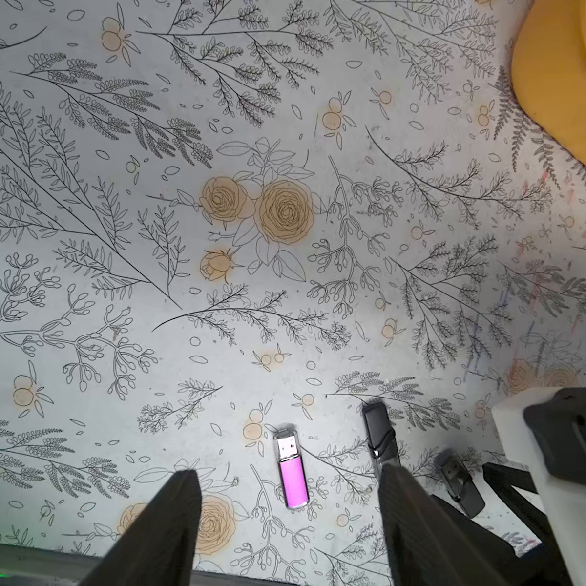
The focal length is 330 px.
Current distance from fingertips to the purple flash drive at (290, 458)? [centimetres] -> 13.4 cm
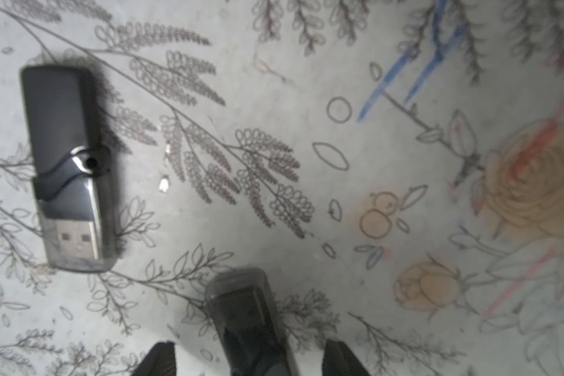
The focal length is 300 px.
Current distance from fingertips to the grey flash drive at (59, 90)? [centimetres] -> 8.9 cm
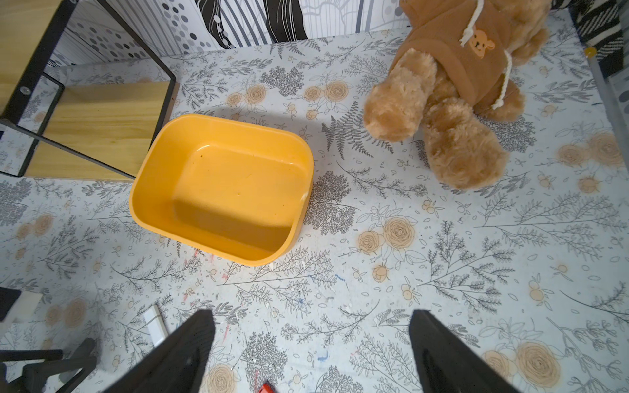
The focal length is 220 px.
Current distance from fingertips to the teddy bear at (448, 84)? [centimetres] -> 29.3 cm
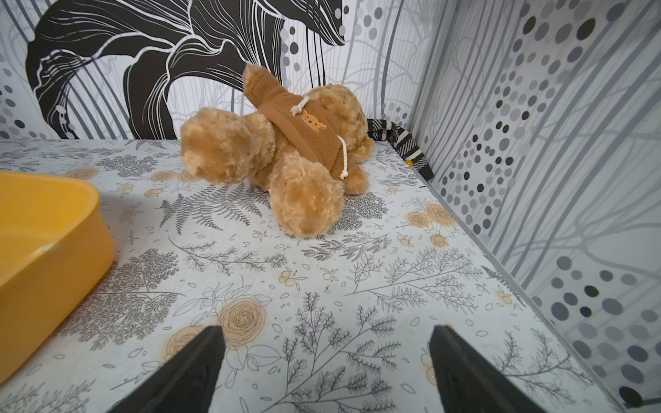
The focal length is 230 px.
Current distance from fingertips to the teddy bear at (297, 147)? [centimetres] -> 21.8 cm
